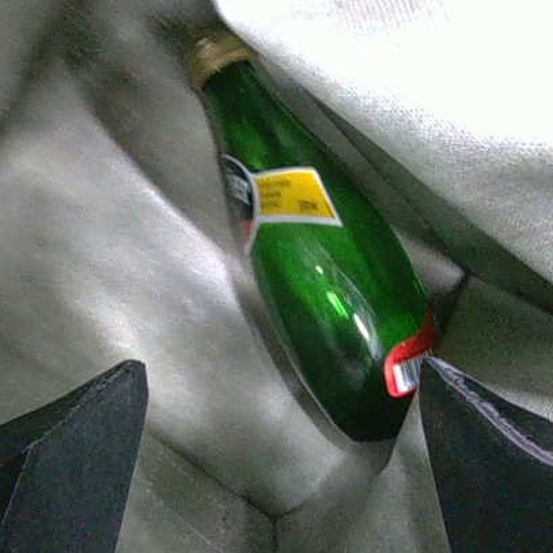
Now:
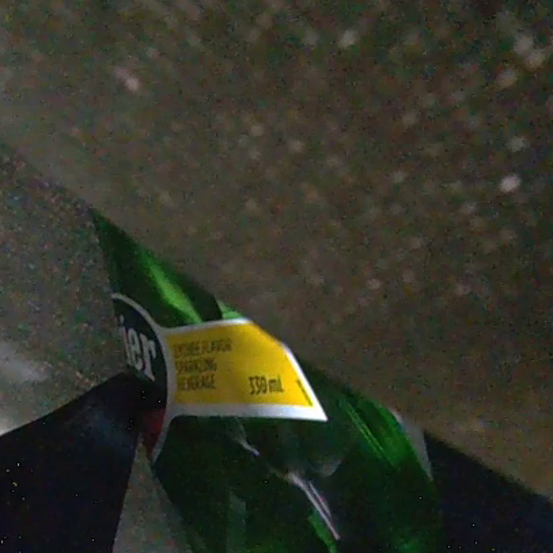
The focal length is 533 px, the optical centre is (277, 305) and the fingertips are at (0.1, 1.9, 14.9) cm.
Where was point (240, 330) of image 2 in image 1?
[295, 175]
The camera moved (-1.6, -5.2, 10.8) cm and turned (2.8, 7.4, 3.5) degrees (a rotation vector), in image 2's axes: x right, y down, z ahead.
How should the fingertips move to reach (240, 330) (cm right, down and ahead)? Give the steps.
Match in image 1: (295, 175)
Lens distortion: small
Without the rotation = (295, 175) rotated by (-2.8, -7.4, -3.5) degrees = (219, 203)
Disparity in y = 203 − 330 = -127 px
Pixels from centre = 203 − 305 = -102 px
Depth = (focal length × move down − pixels from centre × move ahead) / disparity = (533 × (-5.2) − (-102) × 10.8) / (-127) = (-2771.6 − (-1101.6)) / (-127) = -1670 / (-127) = 13.1 cm
Right of the camera = (x − centre x) × depth / focal length = (240 − 277) × 13.1 / 533 = -0.9 cm
Down from the camera = (y − centre y) × depth / focal length = (330 − 305) × 13.1 / 533 = 0.6 cm
From the fingertips = (right, down, depth) − fingertips = (-0.9, 0.6, 13.1) − (0.1, 1.9, 14.9) = (-1.0, -1.3, -1.8) cm
Between the fingers? no
